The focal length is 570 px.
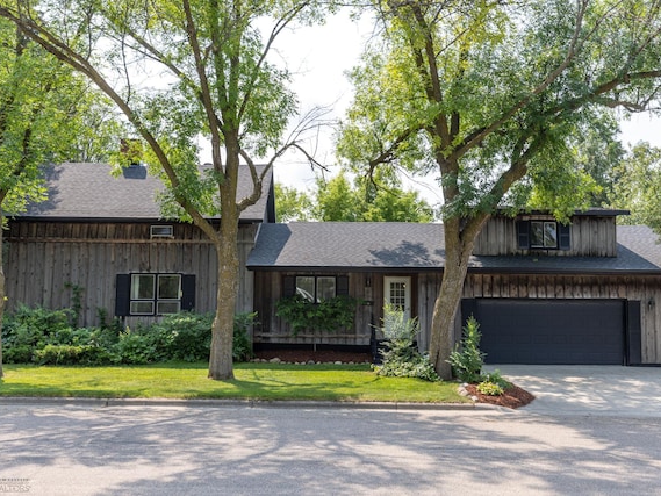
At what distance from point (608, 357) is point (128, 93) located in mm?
14863

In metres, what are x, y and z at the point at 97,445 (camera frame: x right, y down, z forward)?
(-2.93, 2.48, 7.16)

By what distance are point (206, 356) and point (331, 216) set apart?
19.2m

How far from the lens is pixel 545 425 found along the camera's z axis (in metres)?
9.08

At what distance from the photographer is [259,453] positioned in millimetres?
6875

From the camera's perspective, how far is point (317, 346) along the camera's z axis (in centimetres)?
1746

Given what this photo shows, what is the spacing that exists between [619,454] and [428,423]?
9.30 feet

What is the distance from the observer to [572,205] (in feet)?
45.7

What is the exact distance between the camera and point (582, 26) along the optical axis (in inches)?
485

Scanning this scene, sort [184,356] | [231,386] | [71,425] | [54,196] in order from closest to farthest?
[71,425]
[231,386]
[184,356]
[54,196]

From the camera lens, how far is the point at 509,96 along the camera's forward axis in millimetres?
12020

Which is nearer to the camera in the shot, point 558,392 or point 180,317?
point 558,392

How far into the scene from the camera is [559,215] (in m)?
14.4

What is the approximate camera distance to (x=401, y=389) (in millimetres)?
11376

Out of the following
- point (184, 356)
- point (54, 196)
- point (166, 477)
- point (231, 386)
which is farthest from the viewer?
point (54, 196)

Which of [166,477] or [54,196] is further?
[54,196]

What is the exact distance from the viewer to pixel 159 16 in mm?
12222

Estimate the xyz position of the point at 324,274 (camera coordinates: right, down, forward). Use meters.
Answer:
(-0.18, 0.82, 17.55)

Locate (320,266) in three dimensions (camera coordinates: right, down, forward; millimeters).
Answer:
(-297, 529, 16205)

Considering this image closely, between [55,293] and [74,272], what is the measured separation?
2.83ft

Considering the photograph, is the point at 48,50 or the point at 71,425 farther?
the point at 48,50

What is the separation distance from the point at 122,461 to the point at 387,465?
9.79 ft

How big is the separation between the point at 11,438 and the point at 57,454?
1.31 m
